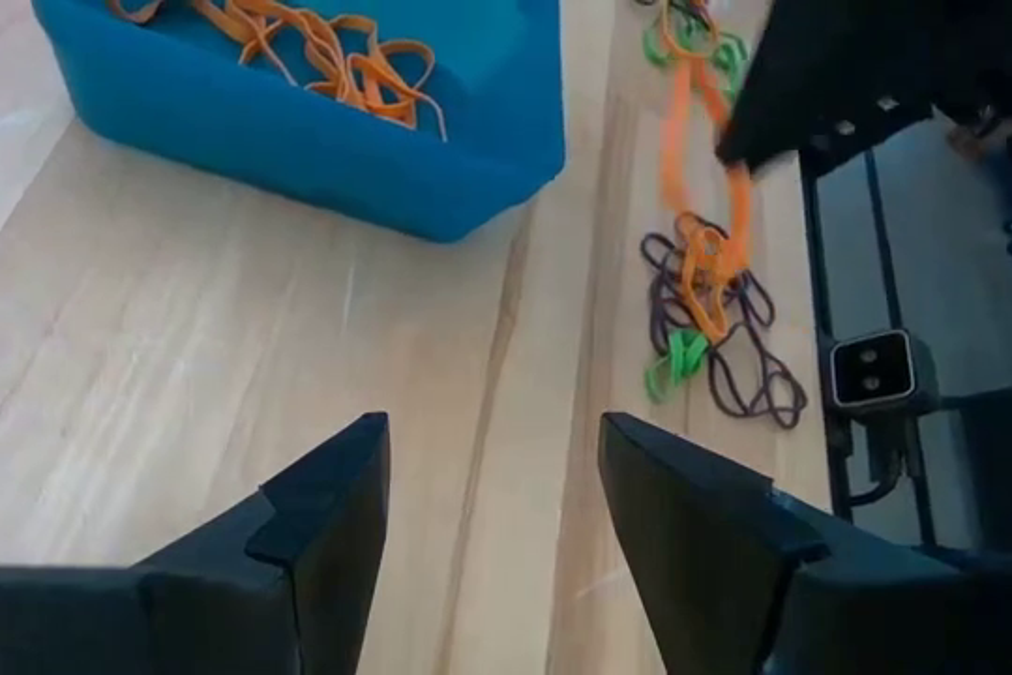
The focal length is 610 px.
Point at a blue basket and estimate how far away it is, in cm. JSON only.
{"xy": [207, 111], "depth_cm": 20.4}
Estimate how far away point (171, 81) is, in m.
0.19
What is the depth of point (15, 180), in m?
0.21
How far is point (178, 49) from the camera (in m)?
0.18
